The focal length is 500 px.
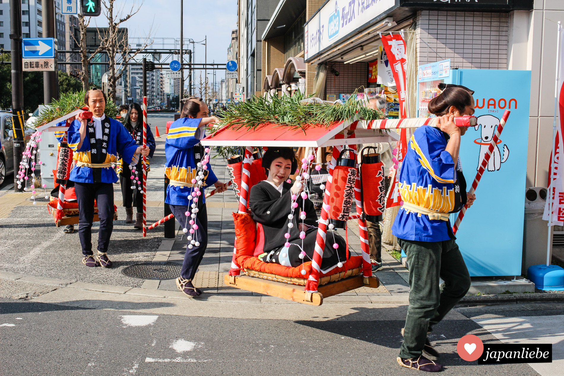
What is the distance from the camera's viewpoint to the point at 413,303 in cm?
342

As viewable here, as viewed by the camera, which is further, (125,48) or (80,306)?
(125,48)

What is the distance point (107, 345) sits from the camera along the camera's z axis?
3811 mm

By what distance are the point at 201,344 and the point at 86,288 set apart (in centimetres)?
192

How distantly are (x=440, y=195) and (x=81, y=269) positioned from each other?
4.33 metres

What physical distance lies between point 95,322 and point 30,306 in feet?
2.67

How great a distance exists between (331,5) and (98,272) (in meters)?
7.05

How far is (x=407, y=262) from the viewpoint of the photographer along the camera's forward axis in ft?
11.5

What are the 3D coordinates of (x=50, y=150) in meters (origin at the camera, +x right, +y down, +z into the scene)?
(-5.07, -0.83, 10.91)

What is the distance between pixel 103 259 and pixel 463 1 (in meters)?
5.30

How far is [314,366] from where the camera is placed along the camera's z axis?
3529 millimetres

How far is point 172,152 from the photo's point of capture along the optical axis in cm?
507

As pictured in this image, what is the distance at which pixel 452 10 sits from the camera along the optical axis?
20.1ft

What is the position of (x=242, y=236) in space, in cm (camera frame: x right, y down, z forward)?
(-35, 43, 441)

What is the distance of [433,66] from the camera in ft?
17.7

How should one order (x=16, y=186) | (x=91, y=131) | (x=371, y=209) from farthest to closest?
1. (x=16, y=186)
2. (x=91, y=131)
3. (x=371, y=209)

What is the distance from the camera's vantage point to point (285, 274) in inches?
157

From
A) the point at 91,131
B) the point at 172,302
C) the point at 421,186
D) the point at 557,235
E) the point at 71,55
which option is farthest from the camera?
the point at 71,55

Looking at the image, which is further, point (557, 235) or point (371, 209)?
point (557, 235)

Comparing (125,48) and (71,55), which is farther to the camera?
(71,55)

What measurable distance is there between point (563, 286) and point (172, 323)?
13.4 feet

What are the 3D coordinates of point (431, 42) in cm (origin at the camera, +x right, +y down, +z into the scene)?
(188, -183, 624)

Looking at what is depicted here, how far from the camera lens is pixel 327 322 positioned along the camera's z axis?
4.41m
